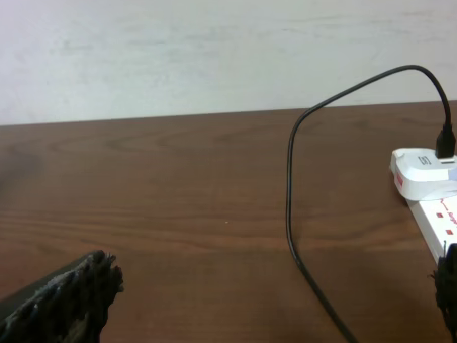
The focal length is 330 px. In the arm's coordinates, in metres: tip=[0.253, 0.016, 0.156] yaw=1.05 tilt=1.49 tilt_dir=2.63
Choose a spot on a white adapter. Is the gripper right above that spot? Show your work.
White adapter: at (456, 221)
Spot straight below the gripper: below the picture
Offset right in the picture: about 0.157 m
Offset up in the picture: about 0.170 m
Picture right, in the arm's axes = (cos(yaw), sin(yaw)) = (cos(1.05), sin(1.05)) = (0.498, 0.867)
Picture up, in the arm's axes = (-sin(yaw), cos(yaw)) = (-0.867, 0.498)
Move = offset right * picture right + offset up * picture up = 0.157 * (0.498, 0.867) + 0.170 * (-0.867, 0.498) = (-0.069, 0.221) m
Goal = tip + move = (0.253, 0.016) + (-0.069, 0.221) = (0.184, 0.237) m
Length of the move = sqrt((-0.069)^2 + 0.221^2) = 0.232 m
Lined up (within 0.02 m)? 0.232 >= 0.02, so no
